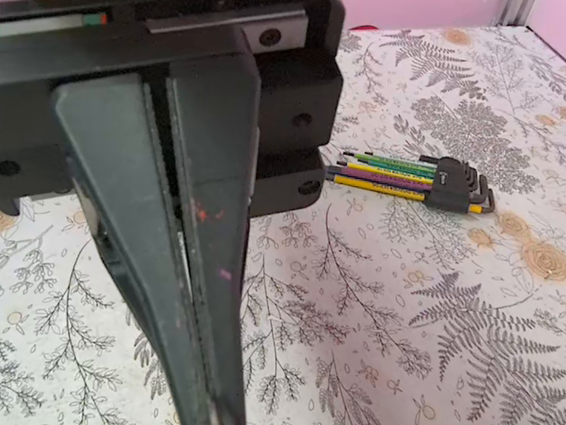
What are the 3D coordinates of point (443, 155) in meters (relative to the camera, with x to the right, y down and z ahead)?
(0.158, -0.054, 0.570)

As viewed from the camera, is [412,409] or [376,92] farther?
[376,92]

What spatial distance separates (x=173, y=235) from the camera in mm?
117

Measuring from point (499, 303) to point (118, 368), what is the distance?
0.940 ft

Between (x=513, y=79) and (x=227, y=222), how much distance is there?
661mm

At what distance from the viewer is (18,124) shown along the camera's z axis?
0.421 feet

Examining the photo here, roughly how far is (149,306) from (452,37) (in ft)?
2.364

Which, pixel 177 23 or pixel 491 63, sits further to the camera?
pixel 491 63

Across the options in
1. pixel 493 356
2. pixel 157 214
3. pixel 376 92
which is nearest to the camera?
pixel 157 214

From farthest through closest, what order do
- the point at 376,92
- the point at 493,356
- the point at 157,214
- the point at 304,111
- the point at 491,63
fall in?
the point at 491,63, the point at 376,92, the point at 493,356, the point at 304,111, the point at 157,214

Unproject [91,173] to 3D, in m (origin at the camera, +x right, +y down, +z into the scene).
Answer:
(-0.040, -0.008, 0.117)

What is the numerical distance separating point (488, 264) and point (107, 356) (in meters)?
0.306

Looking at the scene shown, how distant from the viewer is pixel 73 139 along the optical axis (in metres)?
0.119

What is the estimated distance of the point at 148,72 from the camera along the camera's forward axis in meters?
0.127

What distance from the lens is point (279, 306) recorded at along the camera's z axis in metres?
0.415

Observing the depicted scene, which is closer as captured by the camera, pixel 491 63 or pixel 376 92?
pixel 376 92

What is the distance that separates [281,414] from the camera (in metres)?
0.360

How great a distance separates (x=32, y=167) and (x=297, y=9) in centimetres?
8.3

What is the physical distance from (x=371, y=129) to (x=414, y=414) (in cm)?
28.9

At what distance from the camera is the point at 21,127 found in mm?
130

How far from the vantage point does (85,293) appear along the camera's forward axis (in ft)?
1.303

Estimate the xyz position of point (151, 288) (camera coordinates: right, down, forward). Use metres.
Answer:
(-0.027, 0.014, 0.113)

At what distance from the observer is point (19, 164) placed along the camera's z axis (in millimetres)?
154
